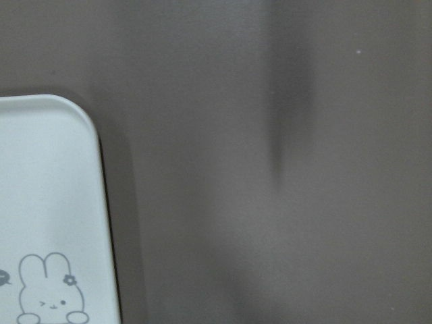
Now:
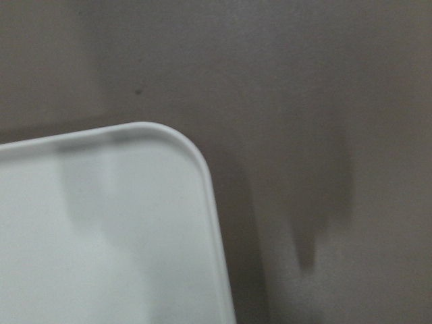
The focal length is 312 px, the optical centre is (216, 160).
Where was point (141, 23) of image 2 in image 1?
[57, 23]
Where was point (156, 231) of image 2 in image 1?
[60, 178]
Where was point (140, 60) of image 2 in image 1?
[55, 50]
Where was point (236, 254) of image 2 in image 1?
[120, 199]
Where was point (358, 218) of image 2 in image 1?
[208, 179]
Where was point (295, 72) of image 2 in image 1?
[165, 69]
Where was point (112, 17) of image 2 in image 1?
[36, 17]
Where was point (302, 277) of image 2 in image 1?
[167, 220]
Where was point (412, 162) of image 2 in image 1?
[245, 141]
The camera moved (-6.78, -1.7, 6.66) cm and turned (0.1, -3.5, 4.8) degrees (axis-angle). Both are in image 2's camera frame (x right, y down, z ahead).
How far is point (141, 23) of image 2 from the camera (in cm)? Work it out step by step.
Same point in image 1: (57, 23)
Lens distortion: small
With the camera's turn undone = (57, 23) rotated by (-0.1, 3.5, -4.8) degrees = (70, 40)
Parallax in x = 70 - 141 = -71 px
Pixels from centre = 70 - 216 = -146 px
Depth = (focal length * move right - pixels from centre * move ahead) / parallax = (312 * (-6.78) - (-146) * 6.66) / (-71) = (-2115.36 - (-972.36)) / (-71) = -1143 / (-71) = 16.1 cm
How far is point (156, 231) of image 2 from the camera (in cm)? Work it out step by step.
Same point in image 1: (60, 178)
Lens distortion: small
With the camera's turn undone = (60, 178) rotated by (-0.1, 3.5, -4.8) degrees = (85, 190)
Parallax in x = 85 - 156 = -71 px
Pixels from centre = 85 - 216 = -131 px
Depth = (focal length * move right - pixels from centre * move ahead) / parallax = (312 * (-6.78) - (-131) * 6.66) / (-71) = (-2115.36 - (-872.46)) / (-71) = -1242.9 / (-71) = 17.5 cm
